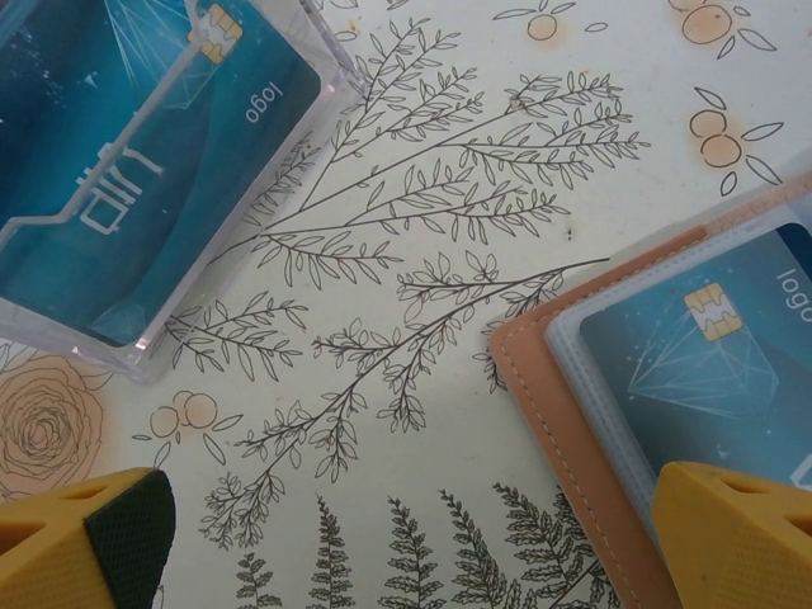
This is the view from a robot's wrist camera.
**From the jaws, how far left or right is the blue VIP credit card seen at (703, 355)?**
right by 6.4 cm

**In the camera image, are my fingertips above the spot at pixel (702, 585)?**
yes

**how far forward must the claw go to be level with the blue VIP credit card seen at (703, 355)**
2.4 cm

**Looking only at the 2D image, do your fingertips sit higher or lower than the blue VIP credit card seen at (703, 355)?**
lower

